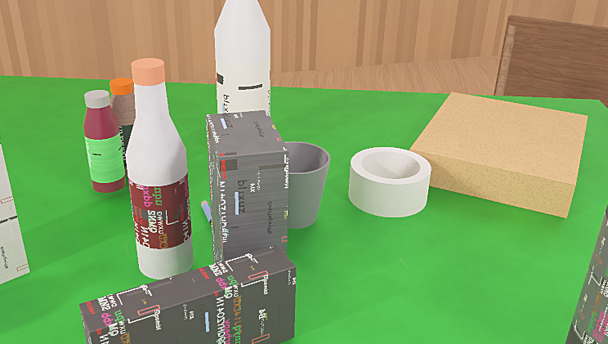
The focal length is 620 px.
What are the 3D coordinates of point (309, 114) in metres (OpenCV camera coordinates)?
(0.009, -0.098, 1.065)

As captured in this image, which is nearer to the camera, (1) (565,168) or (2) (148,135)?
(2) (148,135)

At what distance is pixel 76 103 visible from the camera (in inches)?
42.62

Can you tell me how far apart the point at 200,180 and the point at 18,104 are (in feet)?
1.437

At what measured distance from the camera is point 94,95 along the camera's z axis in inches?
30.34

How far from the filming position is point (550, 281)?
68.0cm

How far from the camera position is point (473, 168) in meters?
0.819

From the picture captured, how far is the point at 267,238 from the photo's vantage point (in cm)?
58.3

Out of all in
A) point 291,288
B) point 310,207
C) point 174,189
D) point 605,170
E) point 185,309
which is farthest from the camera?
point 605,170

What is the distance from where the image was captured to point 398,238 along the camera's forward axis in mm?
744

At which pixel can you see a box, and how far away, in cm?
(196, 314), 51.6 cm

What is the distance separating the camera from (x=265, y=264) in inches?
21.71

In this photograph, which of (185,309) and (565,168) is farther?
(565,168)

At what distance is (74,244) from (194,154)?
0.844ft

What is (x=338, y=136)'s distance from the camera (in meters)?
0.990

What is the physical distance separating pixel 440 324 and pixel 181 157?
0.303 meters

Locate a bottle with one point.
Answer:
(103, 143)

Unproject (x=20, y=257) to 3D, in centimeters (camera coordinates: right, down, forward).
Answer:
(-30.1, 9.1, 64.9)

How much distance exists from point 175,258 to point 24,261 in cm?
16.2
